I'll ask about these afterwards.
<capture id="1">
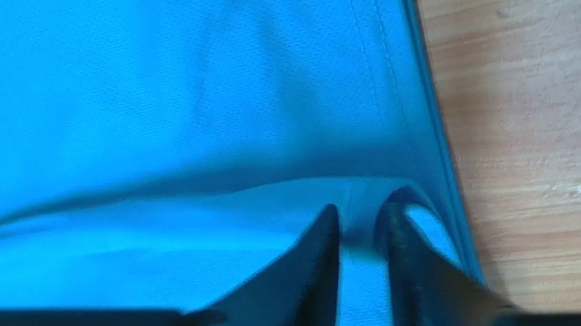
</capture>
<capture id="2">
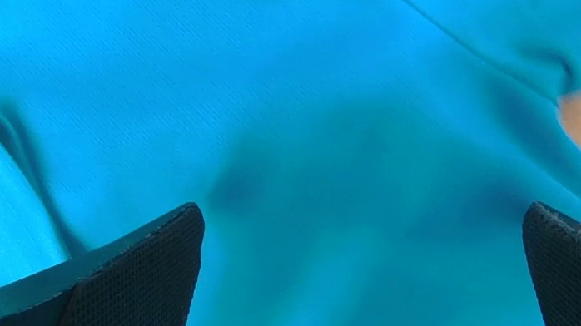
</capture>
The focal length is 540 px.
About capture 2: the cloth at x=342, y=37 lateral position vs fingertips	left: 0.7 cm
